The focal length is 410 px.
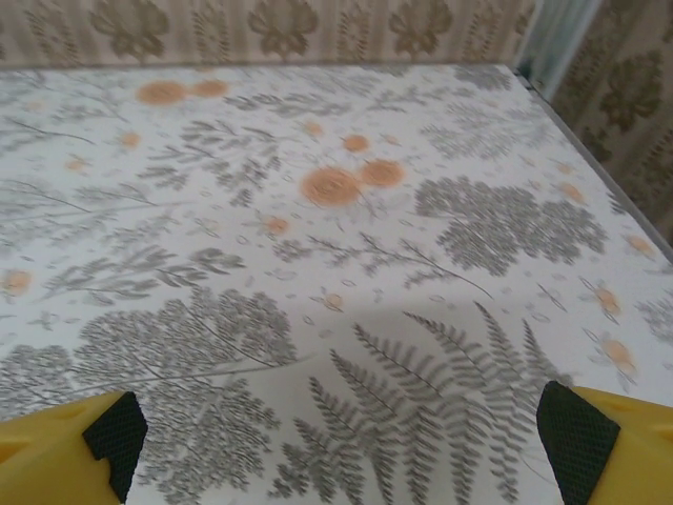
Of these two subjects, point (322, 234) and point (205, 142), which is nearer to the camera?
point (322, 234)

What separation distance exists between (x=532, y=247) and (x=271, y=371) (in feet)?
0.603

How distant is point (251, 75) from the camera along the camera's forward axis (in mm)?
377

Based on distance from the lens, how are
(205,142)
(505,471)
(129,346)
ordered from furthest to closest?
1. (205,142)
2. (129,346)
3. (505,471)

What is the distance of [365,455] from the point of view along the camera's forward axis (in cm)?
18.2

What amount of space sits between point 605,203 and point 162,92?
36.7 cm

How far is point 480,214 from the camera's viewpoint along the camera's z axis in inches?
11.22

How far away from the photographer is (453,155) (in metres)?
0.325

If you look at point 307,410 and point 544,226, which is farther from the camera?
point 544,226

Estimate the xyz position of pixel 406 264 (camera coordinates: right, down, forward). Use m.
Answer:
(0.041, 0.008, 0.251)

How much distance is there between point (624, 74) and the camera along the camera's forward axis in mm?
373

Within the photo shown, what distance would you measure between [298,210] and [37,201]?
168 mm

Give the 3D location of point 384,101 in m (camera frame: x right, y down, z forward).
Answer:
(0.040, -0.134, 0.366)

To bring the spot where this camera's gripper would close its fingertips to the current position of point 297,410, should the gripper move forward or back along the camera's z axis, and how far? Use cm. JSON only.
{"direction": "forward", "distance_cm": 9.9}

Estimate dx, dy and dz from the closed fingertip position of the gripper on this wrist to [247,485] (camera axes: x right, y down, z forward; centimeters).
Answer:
(-4.0, 6.2, 7.8)

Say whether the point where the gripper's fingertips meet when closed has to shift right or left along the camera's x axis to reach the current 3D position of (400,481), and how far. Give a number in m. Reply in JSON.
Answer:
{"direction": "right", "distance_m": 0.025}

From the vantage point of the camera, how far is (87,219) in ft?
0.837

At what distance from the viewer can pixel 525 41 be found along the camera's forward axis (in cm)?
44.8

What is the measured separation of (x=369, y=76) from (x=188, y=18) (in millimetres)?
176

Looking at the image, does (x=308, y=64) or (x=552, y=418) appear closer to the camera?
(x=552, y=418)

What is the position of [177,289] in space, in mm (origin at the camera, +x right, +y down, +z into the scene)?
(-91, 21, 228)

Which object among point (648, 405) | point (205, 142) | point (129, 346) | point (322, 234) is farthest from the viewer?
point (205, 142)

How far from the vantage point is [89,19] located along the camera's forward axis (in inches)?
14.37

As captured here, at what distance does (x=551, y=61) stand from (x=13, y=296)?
1.730ft

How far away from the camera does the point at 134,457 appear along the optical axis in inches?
3.53

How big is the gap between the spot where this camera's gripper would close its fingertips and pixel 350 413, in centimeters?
10.7

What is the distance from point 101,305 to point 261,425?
0.360 ft
